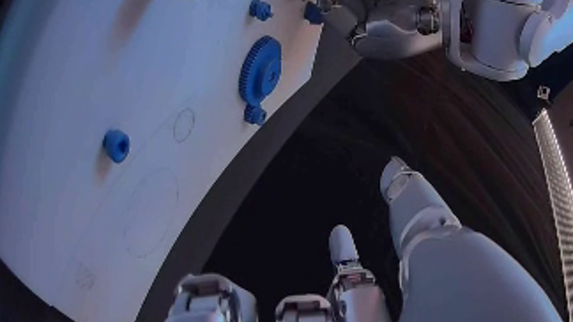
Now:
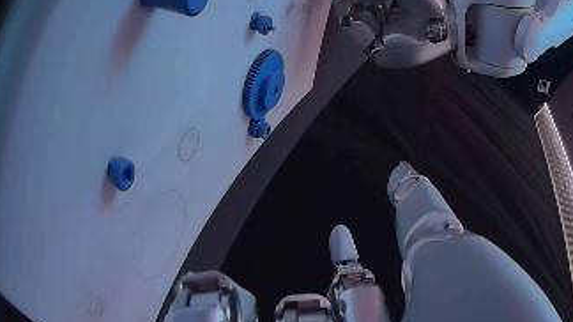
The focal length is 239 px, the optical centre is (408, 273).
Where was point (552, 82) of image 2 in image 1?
[552, 89]
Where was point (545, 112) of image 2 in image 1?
[544, 118]
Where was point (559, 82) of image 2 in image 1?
[559, 89]
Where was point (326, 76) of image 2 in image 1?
[324, 68]
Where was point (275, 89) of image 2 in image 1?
[271, 76]
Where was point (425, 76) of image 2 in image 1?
[423, 75]
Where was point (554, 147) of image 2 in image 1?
[552, 154]
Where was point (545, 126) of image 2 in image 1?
[543, 132]
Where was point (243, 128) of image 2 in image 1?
[238, 112]
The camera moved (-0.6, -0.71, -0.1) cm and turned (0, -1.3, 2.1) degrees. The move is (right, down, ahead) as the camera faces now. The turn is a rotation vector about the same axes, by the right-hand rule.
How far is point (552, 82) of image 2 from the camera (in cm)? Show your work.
Same point in image 1: (552, 89)
Lens distortion: too large to triangulate
Depth by eye ≈ 241.4 cm
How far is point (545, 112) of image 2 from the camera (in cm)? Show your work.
Same point in image 1: (544, 118)
Lens distortion: too large to triangulate
Depth by eye ≈ 257.8 cm
